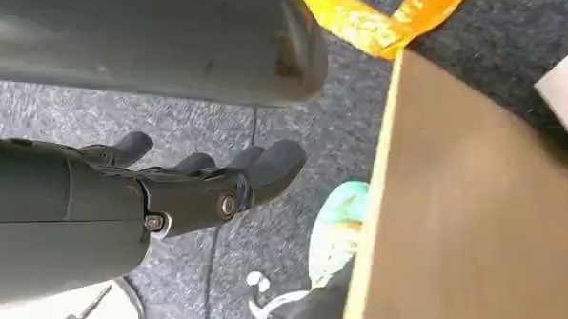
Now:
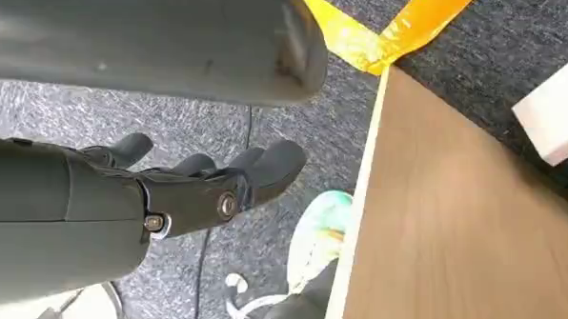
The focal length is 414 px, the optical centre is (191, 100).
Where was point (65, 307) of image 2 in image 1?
[87, 313]
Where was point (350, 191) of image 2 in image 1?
[368, 182]
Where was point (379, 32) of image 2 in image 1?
[390, 15]
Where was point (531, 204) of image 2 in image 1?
[562, 182]
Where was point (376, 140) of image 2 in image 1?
[393, 120]
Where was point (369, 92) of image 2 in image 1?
[383, 78]
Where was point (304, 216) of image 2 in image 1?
[323, 209]
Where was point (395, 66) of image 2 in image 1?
[409, 48]
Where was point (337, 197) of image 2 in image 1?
[356, 188]
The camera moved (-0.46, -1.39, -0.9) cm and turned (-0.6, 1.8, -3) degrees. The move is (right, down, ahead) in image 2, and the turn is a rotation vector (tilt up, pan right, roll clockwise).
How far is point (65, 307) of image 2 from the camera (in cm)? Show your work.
Match in image 1: (87, 313)
Lens distortion: small
Corrected for the turn = (87, 313) rotated by (0.6, -1.8, 3) degrees = (63, 303)
Disparity in y = 303 − 307 = -4 px, too small to triangulate
Depth ≈ 113.6 cm
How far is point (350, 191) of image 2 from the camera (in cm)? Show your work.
Match in image 1: (368, 182)
Lens distortion: small
Corrected for the turn = (368, 182) rotated by (0.6, -1.8, 3) degrees = (348, 185)
Disparity in y = 185 − 191 = -6 px, too small to triangulate
Depth ≈ 71.4 cm
